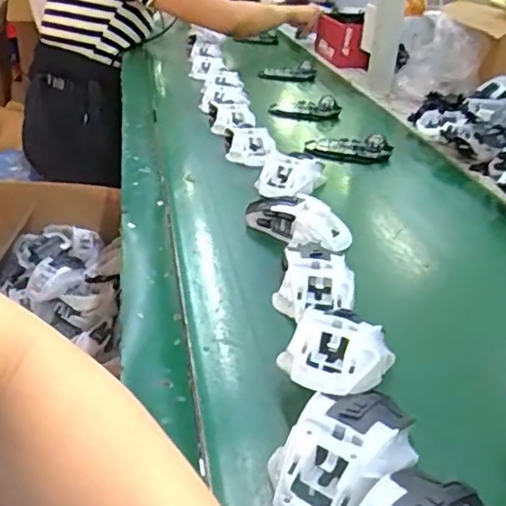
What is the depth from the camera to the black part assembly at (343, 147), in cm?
84.5
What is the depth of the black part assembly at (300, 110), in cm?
101.9
